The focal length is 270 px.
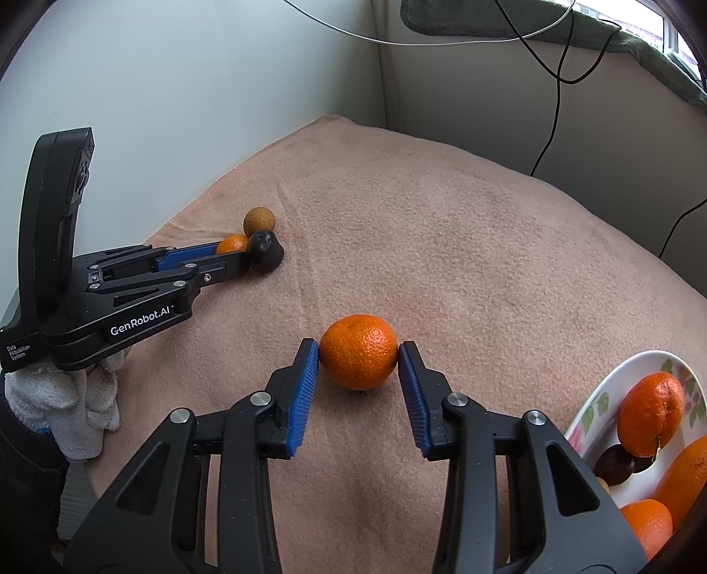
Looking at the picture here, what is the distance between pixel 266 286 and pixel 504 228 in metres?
0.168

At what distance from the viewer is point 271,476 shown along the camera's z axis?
104 millimetres

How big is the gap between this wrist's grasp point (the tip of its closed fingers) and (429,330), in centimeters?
4.1

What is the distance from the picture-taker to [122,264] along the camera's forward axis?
132 millimetres

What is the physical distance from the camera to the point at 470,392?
0.117m

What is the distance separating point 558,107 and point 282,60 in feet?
1.073

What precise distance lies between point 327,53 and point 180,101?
19.9cm

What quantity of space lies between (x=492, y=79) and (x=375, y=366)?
14.19 inches

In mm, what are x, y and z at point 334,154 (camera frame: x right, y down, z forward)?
(-21, -124, 253)

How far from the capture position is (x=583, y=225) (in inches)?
6.35

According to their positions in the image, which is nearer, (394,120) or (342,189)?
(342,189)

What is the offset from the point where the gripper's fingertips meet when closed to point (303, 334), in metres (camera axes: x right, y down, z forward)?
(-0.030, -0.005, 0.019)

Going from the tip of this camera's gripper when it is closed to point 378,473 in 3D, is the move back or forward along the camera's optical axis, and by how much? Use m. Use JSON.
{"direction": "back", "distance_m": 0.028}

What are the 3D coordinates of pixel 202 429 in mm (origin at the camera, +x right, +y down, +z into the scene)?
(-47, 46, 64)

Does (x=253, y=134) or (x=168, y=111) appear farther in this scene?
(x=253, y=134)

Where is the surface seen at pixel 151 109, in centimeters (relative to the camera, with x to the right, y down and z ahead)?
(-17.7, -14.7, 15.1)

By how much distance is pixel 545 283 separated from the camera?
0.141 meters

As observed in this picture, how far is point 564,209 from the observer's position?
0.173 m

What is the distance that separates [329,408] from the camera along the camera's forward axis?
0.404ft

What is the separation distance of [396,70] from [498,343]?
409mm

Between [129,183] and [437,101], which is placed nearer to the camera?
[129,183]

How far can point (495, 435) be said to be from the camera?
0.209 ft

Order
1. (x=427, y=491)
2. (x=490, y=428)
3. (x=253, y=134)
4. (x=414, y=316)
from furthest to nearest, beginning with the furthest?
(x=253, y=134), (x=414, y=316), (x=427, y=491), (x=490, y=428)

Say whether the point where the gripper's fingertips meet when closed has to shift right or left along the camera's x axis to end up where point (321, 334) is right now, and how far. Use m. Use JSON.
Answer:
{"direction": "left", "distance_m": 0.020}

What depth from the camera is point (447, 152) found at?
0.761ft

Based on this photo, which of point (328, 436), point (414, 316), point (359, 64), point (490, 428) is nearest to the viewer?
point (490, 428)

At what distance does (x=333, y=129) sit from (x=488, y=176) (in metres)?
0.186
